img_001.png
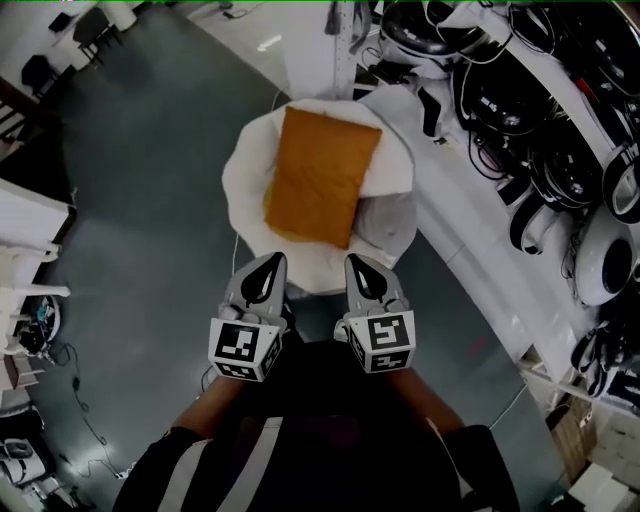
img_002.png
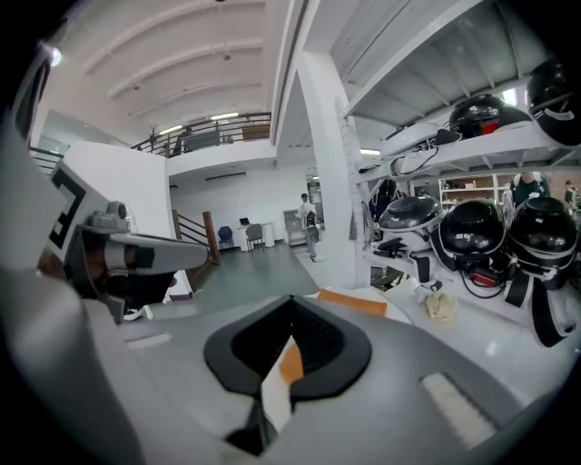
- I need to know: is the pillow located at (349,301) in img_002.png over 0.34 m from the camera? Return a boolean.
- True
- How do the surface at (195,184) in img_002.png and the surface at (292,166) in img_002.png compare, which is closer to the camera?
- The surface at (195,184) in img_002.png
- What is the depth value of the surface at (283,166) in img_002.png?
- 4.10 m
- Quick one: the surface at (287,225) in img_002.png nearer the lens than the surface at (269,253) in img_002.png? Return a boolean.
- False
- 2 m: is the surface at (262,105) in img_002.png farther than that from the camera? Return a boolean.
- True
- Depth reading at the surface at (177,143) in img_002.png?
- 2.52 m
